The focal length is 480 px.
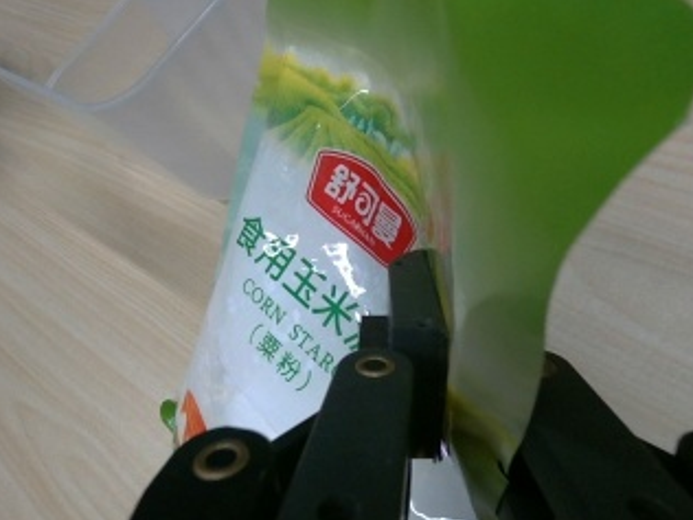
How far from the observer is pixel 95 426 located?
0.24m

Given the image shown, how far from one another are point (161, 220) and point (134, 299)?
0.05 m

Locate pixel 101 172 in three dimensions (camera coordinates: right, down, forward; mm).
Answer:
(-158, -57, 323)

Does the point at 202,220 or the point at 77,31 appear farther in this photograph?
the point at 77,31

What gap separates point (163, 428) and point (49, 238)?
0.16 meters

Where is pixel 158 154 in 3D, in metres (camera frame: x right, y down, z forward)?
(-0.084, -0.048, 0.223)

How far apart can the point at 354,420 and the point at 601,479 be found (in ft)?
0.10

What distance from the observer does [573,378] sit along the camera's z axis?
7.1 centimetres

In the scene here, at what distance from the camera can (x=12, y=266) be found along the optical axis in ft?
1.03

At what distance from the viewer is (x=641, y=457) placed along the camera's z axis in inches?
2.11

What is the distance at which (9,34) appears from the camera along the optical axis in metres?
0.45

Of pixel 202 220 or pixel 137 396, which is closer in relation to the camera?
pixel 137 396

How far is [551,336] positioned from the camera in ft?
0.61

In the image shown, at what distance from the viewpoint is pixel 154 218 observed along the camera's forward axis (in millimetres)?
288

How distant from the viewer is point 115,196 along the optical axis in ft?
1.01

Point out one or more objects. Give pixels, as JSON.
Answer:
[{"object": "bag", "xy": [338, 270]}]

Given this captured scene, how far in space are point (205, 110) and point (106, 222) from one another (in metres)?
0.13

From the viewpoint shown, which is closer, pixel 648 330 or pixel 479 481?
pixel 479 481
